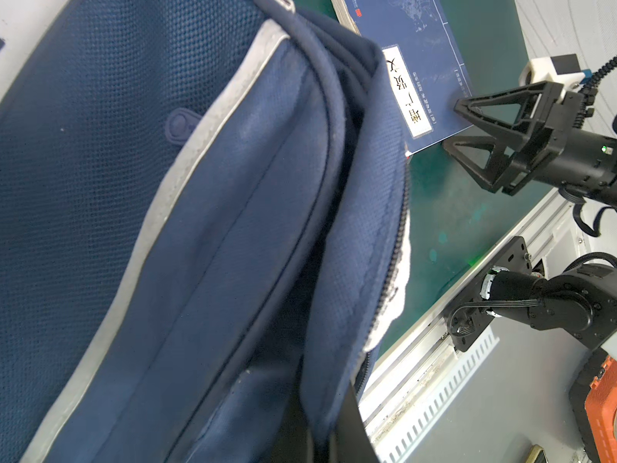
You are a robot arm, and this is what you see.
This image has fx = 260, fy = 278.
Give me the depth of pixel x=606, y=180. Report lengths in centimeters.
22.8 centimeters
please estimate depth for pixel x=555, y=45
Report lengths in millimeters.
409 millimeters
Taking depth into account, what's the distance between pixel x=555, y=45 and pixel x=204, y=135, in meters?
0.606 meters
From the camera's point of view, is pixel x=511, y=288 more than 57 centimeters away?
nope
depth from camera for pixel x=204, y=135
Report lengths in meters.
0.087 meters
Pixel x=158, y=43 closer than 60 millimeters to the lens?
nope
